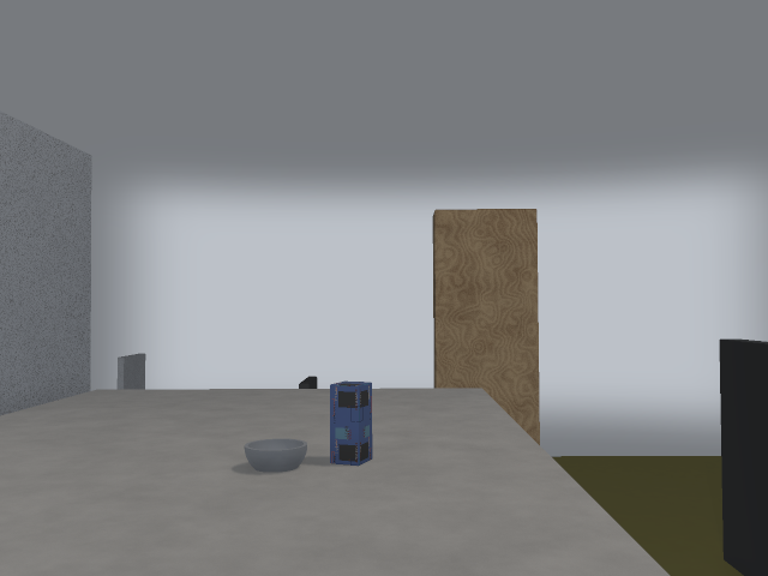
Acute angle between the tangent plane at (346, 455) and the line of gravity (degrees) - 0 deg
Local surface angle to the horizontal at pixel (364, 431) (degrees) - 90 deg
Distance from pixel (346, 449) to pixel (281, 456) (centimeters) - 7 cm
